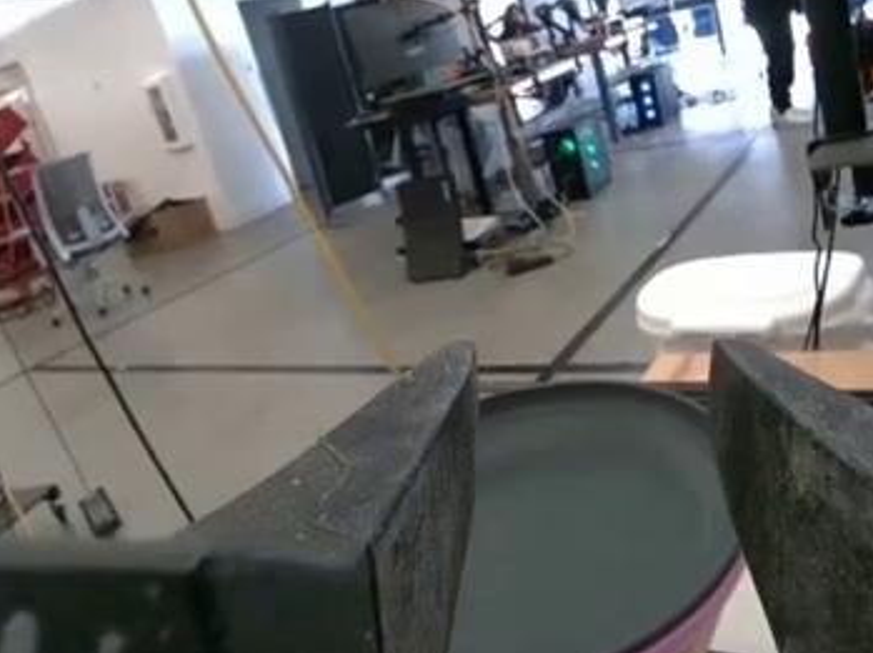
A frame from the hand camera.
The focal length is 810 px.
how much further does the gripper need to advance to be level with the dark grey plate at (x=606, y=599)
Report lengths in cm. 14
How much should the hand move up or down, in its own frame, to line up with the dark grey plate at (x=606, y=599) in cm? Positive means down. 16
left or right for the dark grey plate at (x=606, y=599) right
